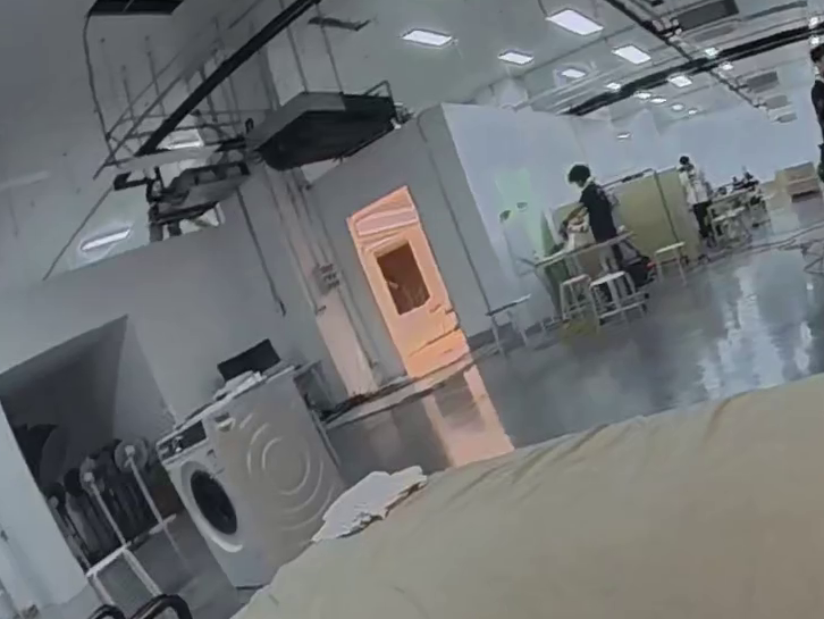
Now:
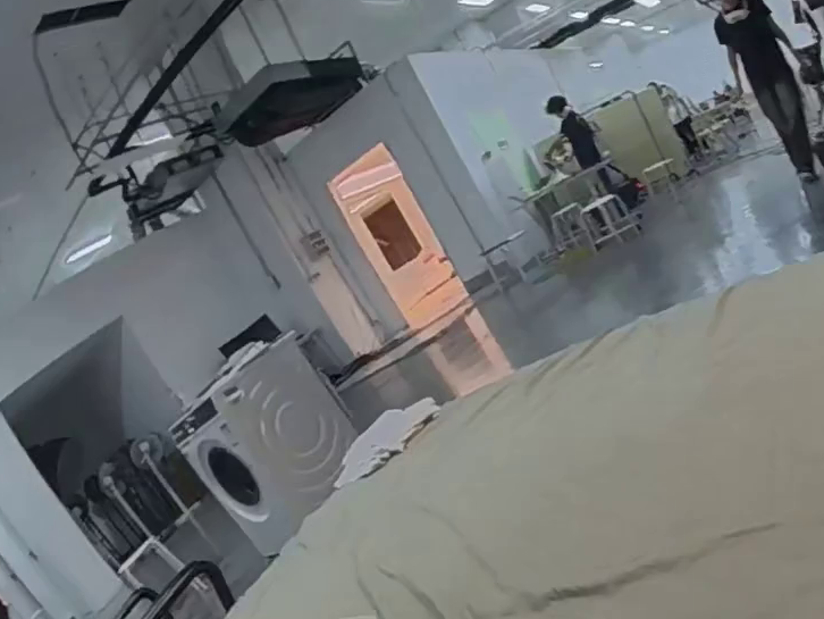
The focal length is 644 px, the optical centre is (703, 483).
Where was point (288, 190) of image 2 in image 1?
[308, 218]
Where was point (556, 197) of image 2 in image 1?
[567, 265]
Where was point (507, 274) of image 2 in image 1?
[510, 336]
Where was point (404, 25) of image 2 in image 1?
[443, 72]
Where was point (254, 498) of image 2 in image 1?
[231, 527]
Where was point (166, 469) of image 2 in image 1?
[148, 477]
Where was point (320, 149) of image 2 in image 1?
[344, 183]
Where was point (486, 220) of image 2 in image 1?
[496, 279]
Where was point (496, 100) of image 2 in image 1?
[521, 160]
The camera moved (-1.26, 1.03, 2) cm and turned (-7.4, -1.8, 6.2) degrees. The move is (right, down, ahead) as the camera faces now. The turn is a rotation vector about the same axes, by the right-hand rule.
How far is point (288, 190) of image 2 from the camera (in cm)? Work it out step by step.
In image 1: (308, 218)
Lens distortion: too large to triangulate
Estimated depth ~ 639.2 cm
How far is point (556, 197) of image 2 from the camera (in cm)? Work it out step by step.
In image 1: (567, 265)
Lens distortion: too large to triangulate
Estimated depth ~ 653.2 cm
